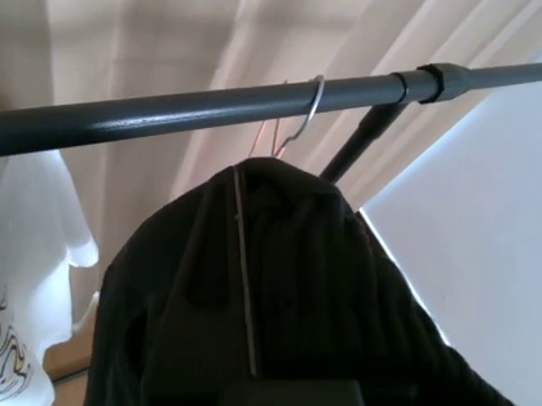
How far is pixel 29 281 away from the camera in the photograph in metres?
0.50

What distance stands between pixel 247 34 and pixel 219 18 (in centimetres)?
15.2

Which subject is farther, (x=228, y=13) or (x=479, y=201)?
(x=479, y=201)

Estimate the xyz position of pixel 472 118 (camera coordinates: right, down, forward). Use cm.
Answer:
(61.1, -26.0, 136.8)

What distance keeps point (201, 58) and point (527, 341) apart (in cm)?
135.8

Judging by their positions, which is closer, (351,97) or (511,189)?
(351,97)

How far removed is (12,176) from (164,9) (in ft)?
0.90

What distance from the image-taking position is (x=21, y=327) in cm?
53.9

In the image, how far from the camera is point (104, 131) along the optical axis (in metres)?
0.22

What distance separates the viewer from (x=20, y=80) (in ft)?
1.46

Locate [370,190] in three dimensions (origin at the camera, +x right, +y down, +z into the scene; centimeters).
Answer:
(35.2, -4.5, 157.2)

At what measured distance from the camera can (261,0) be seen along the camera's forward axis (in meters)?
0.60

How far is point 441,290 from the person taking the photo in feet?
5.23

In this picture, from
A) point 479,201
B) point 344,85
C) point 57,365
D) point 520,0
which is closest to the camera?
point 344,85

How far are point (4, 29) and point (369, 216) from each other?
61.48 inches

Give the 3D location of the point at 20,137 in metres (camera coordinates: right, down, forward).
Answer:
(-0.121, -0.032, 0.192)

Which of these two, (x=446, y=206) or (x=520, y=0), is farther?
(x=446, y=206)

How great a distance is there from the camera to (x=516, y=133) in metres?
1.28

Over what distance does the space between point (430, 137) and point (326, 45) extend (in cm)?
79.4

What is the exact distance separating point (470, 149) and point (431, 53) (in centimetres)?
58.9

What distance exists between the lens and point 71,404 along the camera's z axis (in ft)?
3.70

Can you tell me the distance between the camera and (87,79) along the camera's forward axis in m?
0.52

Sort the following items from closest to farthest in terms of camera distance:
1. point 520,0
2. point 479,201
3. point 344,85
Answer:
point 344,85 → point 520,0 → point 479,201
